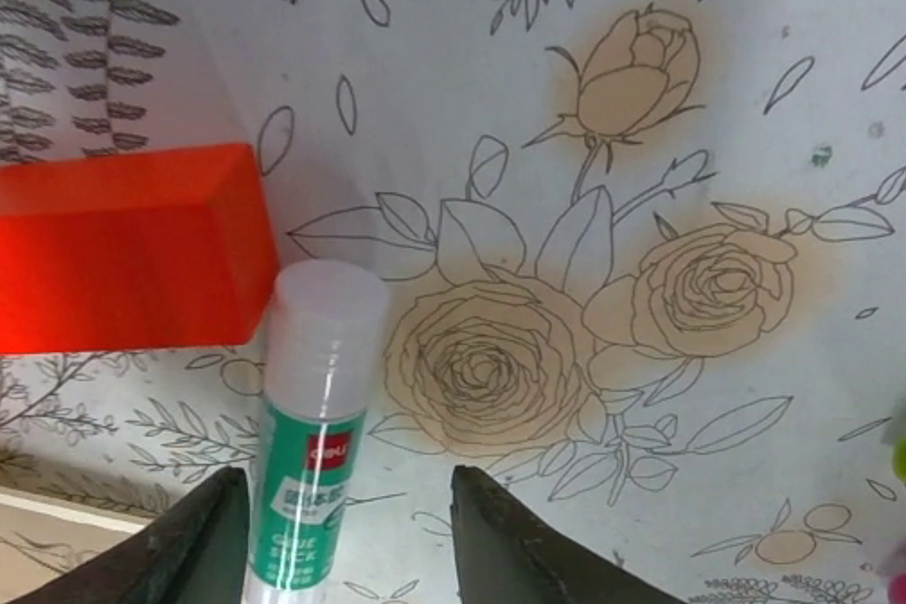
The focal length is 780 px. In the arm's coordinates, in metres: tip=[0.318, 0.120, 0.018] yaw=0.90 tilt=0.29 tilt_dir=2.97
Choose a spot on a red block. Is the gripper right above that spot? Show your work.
Red block: at (105, 254)
Going straight down, the gripper lands at: (348, 485)
Error right in the image ~ -0.035 m
Error up in the image ~ 0.052 m
Image right, in the arm's axes = (cos(yaw), sin(yaw)) = (cos(0.90), sin(0.90)) = (0.622, 0.783)
Image up, in the arm's axes = (-sin(yaw), cos(yaw)) = (-0.783, 0.622)
Move = error right * image right + error up * image up = -0.035 * (0.622, 0.783) + 0.052 * (-0.783, 0.622) = (-0.062, 0.005) m
New position = tip + move = (0.318, 0.120) + (-0.062, 0.005) = (0.256, 0.125) m
Distance to move = sqrt((-0.062)**2 + 0.005**2) = 0.062 m
Lined up (within 0.02 m)? 0.062 >= 0.02, so no
